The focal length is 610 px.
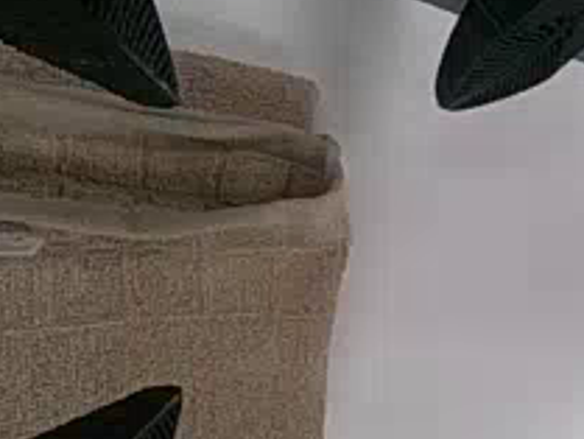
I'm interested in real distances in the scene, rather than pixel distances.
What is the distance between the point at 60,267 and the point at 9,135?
0.162 ft

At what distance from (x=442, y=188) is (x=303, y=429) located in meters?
0.160

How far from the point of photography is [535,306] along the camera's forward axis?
39.6 cm

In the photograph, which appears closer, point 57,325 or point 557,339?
point 57,325

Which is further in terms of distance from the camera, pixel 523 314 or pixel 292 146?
pixel 523 314

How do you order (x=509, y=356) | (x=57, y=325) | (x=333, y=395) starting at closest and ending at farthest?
(x=57, y=325) → (x=333, y=395) → (x=509, y=356)

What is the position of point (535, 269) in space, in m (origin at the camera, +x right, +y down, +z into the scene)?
(0.166, 0.034, 0.392)

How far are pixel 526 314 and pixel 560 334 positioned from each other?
0.133ft

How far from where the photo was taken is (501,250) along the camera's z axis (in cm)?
37.8

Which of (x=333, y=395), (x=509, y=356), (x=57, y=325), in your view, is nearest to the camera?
(x=57, y=325)

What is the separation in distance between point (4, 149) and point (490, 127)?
10.19 inches

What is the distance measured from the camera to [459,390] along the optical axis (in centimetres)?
37.4

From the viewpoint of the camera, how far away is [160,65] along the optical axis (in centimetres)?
18.2

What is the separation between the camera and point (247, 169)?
26.6 cm

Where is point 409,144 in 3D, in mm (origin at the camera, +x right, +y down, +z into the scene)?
(67, -43, 341)

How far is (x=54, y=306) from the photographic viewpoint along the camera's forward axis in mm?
246

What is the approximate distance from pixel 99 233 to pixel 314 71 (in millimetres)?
140

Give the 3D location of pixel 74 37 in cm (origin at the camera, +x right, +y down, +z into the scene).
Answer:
(-5.0, -4.3, 15.7)

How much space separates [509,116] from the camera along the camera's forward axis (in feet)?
1.217

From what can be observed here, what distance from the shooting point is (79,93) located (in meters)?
0.242

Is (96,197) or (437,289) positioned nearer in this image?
(96,197)

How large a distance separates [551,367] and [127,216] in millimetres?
319

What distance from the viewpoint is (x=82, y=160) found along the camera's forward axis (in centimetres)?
24.6
